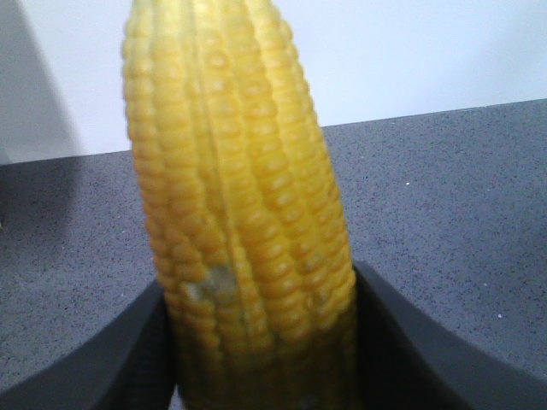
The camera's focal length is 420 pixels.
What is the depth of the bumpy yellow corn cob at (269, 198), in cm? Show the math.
True size ≈ 4.3 cm
Endpoints: (147, 223), (335, 186)
Apparent size = √((335 - 147)² + (223 - 186)²) = 192 px
Depth = focal length · true size / apparent size = 420 · 4.3 / 192 = 9.4 cm
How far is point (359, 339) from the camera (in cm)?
10.4
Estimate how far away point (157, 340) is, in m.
0.094
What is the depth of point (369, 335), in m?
0.097
